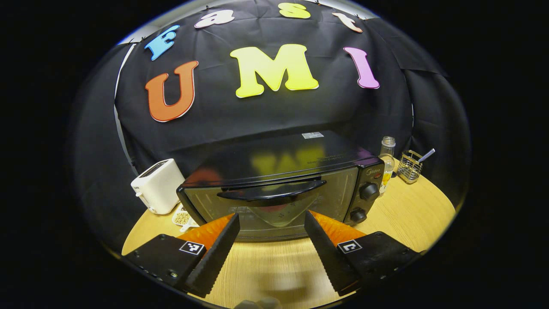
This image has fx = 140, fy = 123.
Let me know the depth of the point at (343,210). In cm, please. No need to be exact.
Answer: 19 cm.
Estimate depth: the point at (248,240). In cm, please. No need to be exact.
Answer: 23 cm.
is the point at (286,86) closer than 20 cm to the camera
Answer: No.
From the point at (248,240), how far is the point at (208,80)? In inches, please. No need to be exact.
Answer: 24 in.
